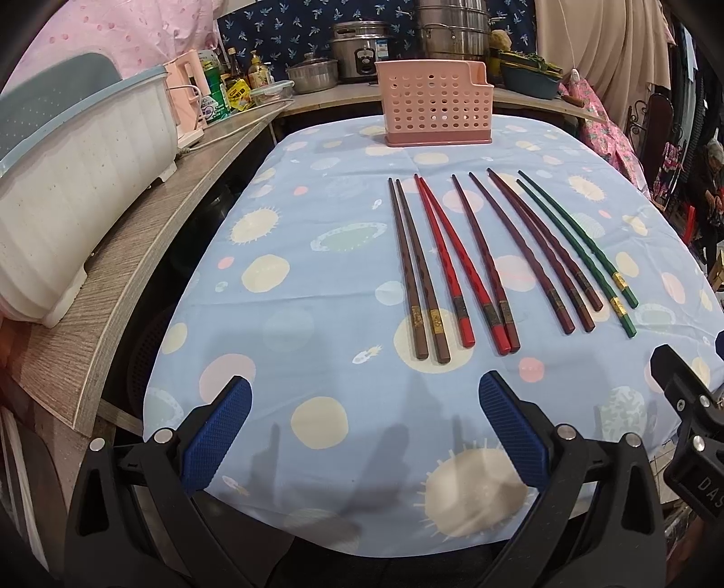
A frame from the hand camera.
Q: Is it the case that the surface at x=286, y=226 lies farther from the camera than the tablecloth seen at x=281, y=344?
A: Yes.
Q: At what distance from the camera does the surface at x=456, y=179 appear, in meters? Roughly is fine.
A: 0.31 m.
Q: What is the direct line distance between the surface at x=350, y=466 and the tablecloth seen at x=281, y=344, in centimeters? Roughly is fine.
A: 10 cm.
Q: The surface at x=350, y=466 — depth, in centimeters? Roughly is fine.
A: 14 cm.
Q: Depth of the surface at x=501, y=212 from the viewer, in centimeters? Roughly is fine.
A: 26 cm.
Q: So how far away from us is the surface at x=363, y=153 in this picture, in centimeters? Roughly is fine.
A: 40 cm.
